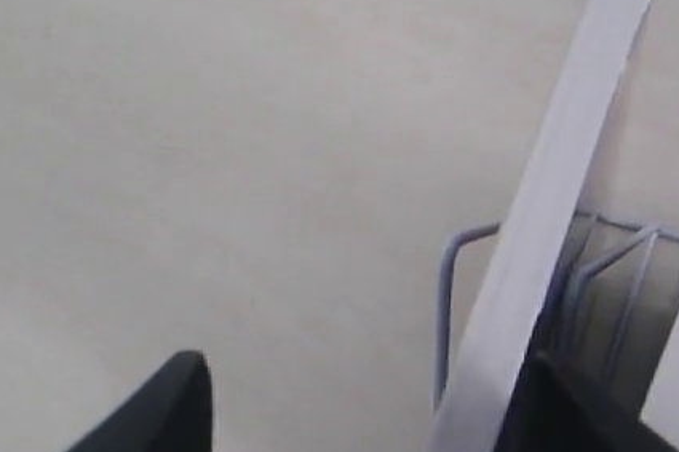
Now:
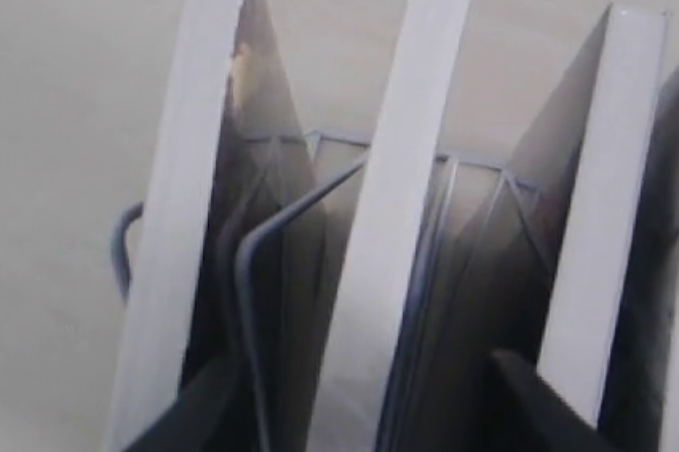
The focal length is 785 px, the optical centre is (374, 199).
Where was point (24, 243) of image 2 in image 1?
[292, 294]
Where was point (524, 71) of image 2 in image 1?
out of view
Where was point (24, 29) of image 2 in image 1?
[309, 102]
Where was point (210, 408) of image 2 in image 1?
on the gripper
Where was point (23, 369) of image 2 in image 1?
[281, 413]
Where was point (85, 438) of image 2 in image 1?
out of view
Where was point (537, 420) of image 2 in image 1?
on the gripper
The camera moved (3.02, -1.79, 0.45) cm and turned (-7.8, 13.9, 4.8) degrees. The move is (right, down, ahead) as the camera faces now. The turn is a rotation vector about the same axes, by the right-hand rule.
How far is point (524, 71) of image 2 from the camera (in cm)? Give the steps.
Same point in image 1: out of view, so can't triangulate
Estimated depth ≈ 37.5 cm
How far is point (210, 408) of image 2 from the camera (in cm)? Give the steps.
Same point in image 1: it moves with the camera, so can't triangulate
Estimated depth ≈ 9.5 cm
